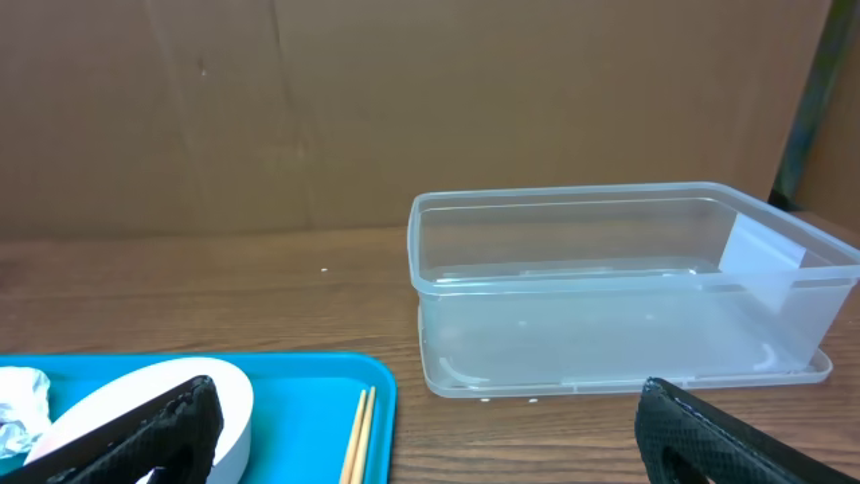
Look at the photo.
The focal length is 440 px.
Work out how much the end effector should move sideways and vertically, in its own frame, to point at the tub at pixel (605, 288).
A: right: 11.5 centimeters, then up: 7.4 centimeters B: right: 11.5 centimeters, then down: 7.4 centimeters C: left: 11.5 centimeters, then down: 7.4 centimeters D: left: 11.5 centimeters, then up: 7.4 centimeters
B
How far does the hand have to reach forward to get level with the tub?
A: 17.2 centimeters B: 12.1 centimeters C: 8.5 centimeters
A
